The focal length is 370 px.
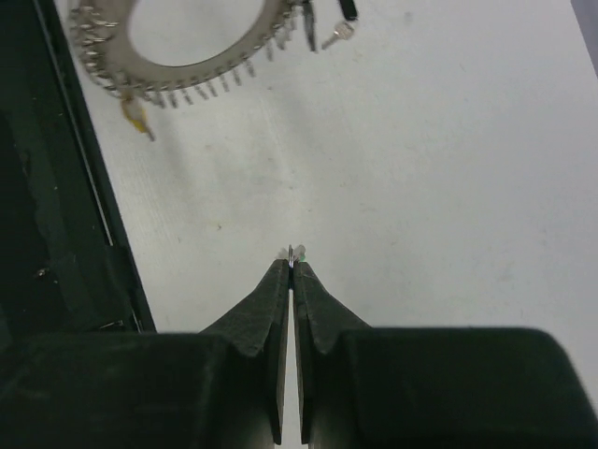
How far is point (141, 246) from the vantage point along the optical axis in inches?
17.22

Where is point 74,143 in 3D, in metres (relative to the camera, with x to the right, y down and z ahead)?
(-0.266, -0.095, 0.435)

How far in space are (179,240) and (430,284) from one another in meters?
0.325

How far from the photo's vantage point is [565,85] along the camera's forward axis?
535 millimetres

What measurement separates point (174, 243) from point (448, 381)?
44.3 centimetres

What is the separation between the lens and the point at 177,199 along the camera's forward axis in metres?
0.447

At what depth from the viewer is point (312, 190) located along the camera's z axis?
0.471 meters

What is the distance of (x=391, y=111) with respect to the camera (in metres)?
0.495

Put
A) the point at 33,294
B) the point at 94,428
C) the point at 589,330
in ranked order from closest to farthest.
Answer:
1. the point at 94,428
2. the point at 33,294
3. the point at 589,330

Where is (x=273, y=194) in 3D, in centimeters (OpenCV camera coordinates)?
(-3.0, -3.7, 46.4)

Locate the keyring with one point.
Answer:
(188, 77)

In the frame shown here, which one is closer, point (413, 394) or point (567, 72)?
point (413, 394)

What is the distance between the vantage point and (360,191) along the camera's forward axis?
0.480 m

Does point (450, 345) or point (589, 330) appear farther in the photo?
point (589, 330)

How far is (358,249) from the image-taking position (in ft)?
1.555

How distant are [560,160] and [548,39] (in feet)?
0.591

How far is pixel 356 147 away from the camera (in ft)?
1.587

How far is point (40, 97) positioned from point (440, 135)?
1.667 ft
